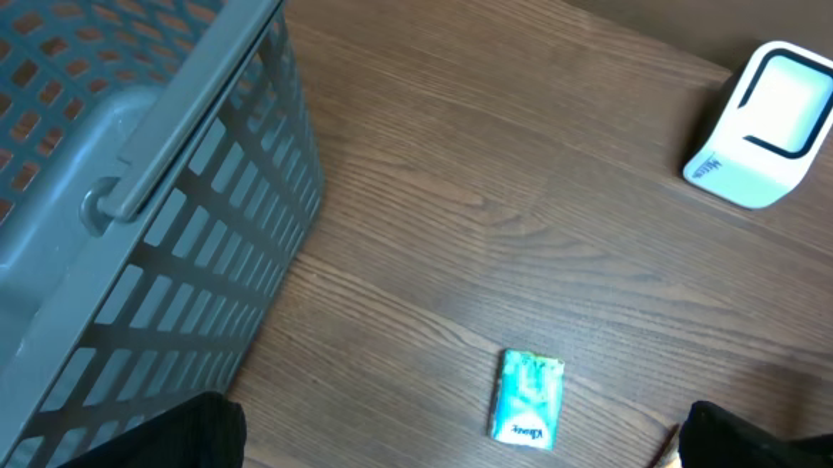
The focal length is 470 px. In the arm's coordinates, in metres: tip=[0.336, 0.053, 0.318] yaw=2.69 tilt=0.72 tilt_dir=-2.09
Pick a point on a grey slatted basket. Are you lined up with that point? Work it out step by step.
Grey slatted basket: pixel (163, 176)
Going straight down, the gripper lands at: (431, 391)
Gap right in the picture ≈ -0.100 m
Gap up in the picture ≈ 0.076 m
Picture right, in the arm's axes = (cos(yaw), sin(yaw)) = (cos(2.69), sin(2.69)) = (-0.900, 0.436)
Picture up, in the arm's axes = (-sin(yaw), cos(yaw)) = (-0.436, -0.900)
Move = gap right · picture right + gap up · picture up = -0.100 · (-0.900, 0.436) + 0.076 · (-0.436, -0.900) = (0.057, -0.112) m
Goal = tip + move = (0.336, 0.053) + (0.057, -0.112) = (0.393, -0.059) m
Distance to move = √(0.057² + (-0.112)²) = 0.126 m
Lined up (within 0.02 m)? 0.126 ≥ 0.02, so no
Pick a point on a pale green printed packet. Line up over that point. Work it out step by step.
Pale green printed packet: pixel (531, 387)
Going straight down, the gripper lands at: (431, 391)
Gap right in the picture ≈ 0.082 m
Gap up in the picture ≈ 0.005 m
Picture right, in the arm's axes = (cos(yaw), sin(yaw)) = (cos(2.69), sin(2.69)) = (-0.900, 0.436)
Picture up, in the arm's axes = (-sin(yaw), cos(yaw)) = (-0.436, -0.900)
Move = gap right · picture right + gap up · picture up = 0.082 · (-0.900, 0.436) + 0.005 · (-0.436, -0.900) = (-0.076, 0.031) m
Goal = tip + move = (0.336, 0.053) + (-0.076, 0.031) = (0.260, 0.084) m
Distance to move = √((-0.076)² + 0.031²) = 0.082 m
Lined up before moving (within 0.02 m)? 0.082 ≥ 0.02, so no
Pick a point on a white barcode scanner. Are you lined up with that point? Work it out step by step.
White barcode scanner: pixel (749, 164)
Going straight down, the gripper lands at: (431, 391)
Gap right in the picture ≈ 0.277 m
Gap up in the picture ≈ 0.199 m
Picture right, in the arm's axes = (cos(yaw), sin(yaw)) = (cos(2.69), sin(2.69)) = (-0.900, 0.436)
Picture up, in the arm's axes = (-sin(yaw), cos(yaw)) = (-0.436, -0.900)
Move = gap right · picture right + gap up · picture up = 0.277 · (-0.900, 0.436) + 0.199 · (-0.436, -0.900) = (-0.336, -0.058) m
Goal = tip + move = (0.336, 0.053) + (-0.336, -0.058) = (0.000, -0.005) m
Distance to move = √((-0.336)² + (-0.058)²) = 0.341 m
Lined up (within 0.02 m)? 0.341 ≥ 0.02, so no
